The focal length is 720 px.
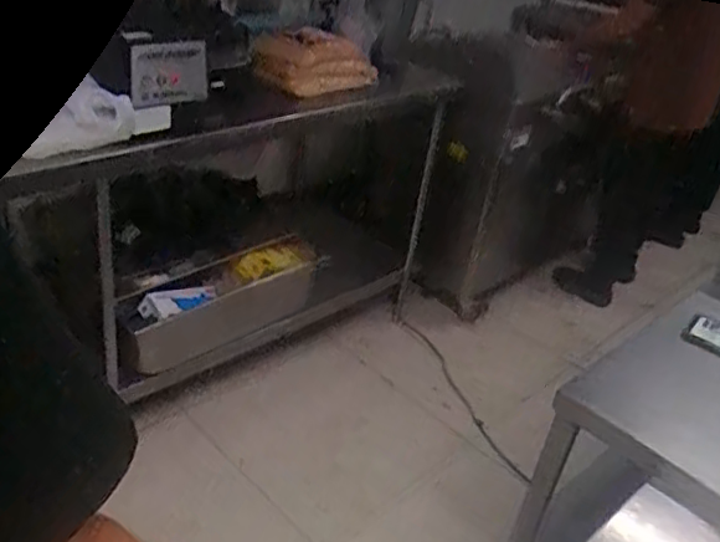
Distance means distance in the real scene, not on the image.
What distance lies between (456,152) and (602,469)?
35.68 inches

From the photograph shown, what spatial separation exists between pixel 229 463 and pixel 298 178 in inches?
36.00

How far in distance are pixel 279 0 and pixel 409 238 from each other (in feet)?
2.431

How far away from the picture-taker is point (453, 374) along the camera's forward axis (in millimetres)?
2060

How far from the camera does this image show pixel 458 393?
2021mm

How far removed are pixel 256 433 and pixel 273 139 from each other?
866mm

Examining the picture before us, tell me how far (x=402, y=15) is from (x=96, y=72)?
0.774 metres

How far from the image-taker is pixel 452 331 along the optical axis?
7.050ft

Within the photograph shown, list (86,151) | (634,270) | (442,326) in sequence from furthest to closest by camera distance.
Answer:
(634,270), (442,326), (86,151)

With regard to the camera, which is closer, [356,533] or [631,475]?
[631,475]

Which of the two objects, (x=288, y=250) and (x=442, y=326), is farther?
(x=442, y=326)

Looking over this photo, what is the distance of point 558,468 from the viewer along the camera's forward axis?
1.116m

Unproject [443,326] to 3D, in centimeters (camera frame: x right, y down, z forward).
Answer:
(24.9, 16.4, 213.3)

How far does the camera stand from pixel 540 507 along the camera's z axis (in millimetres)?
1176

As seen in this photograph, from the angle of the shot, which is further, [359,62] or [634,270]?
[634,270]

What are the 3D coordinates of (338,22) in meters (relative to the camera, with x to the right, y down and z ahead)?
(-0.060, -0.684, 1.983)

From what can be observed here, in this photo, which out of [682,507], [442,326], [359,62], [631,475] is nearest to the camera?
[682,507]

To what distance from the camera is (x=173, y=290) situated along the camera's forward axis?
5.780 ft

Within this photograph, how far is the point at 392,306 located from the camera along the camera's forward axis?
2237mm

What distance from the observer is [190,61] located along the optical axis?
1366mm

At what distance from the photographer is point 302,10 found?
187.0 cm

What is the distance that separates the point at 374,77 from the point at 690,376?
1.001m

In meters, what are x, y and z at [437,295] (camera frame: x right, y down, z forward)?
(0.228, 0.071, 2.111)
